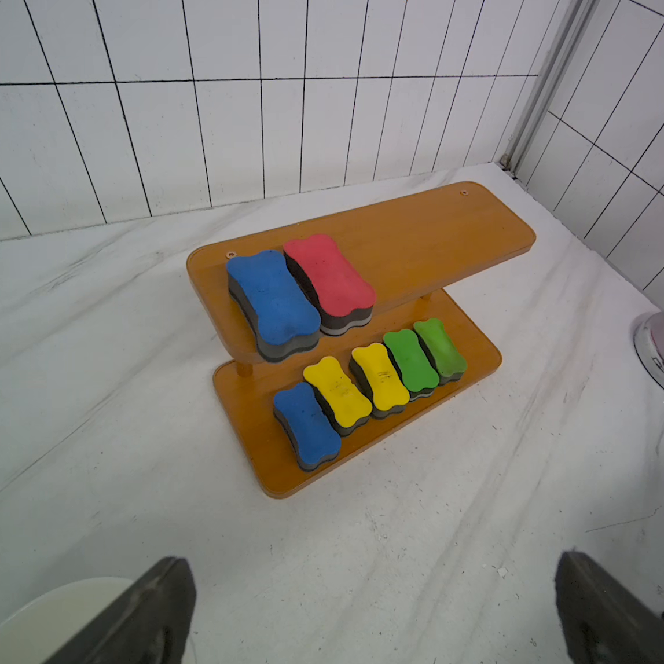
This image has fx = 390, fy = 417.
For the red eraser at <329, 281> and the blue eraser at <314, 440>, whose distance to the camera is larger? blue eraser
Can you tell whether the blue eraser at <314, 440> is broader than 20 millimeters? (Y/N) Y
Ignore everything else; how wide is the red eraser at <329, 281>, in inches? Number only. 1.4
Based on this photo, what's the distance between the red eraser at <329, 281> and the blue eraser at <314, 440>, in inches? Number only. 5.5
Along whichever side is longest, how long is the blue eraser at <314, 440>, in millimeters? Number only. 68
